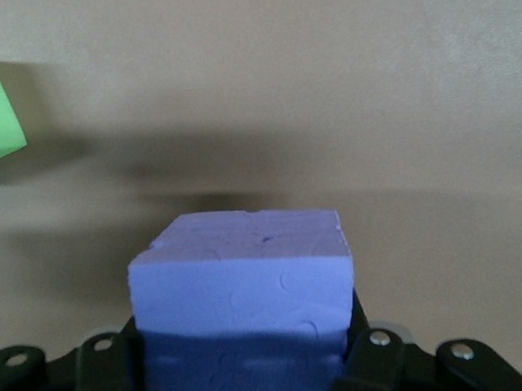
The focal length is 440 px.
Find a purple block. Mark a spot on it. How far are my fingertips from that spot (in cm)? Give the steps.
Where the fingertips would meet: pixel (255, 294), depth ≈ 16.4 cm
Purple block: pixel (242, 296), depth ≈ 11.3 cm
Ahead = object depth - fingertip depth = 11.3 - 16.4 = -5.1 cm
Right of the fingertips ≈ 0.0 cm
Down from the fingertips ≈ -1.8 cm
Total distance = √(ahead² + right² + down²) = √((-5.1)² + 0.0² + (-1.8)²) = 5.4 cm
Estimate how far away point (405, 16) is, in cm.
25.4
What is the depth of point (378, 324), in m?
0.27
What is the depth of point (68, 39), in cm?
27.5
